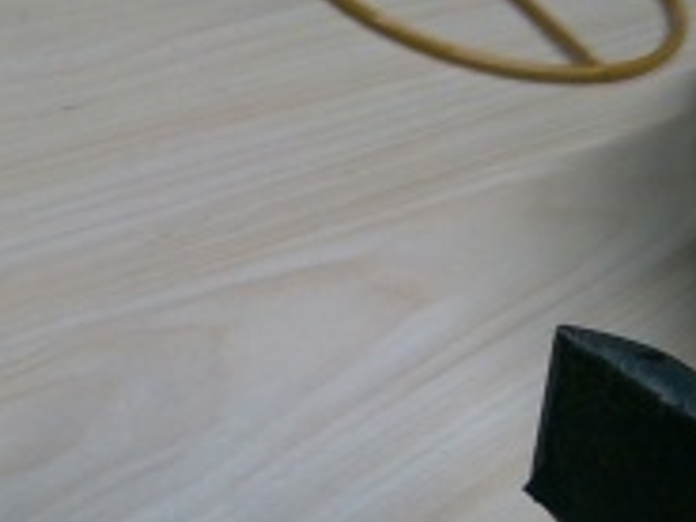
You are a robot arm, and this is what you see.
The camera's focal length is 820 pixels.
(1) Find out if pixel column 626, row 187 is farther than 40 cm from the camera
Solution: Nope.
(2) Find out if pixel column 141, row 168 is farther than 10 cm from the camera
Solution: Yep.
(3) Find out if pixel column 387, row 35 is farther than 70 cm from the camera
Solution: Nope.
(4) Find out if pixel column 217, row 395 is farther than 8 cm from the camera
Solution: Yep.
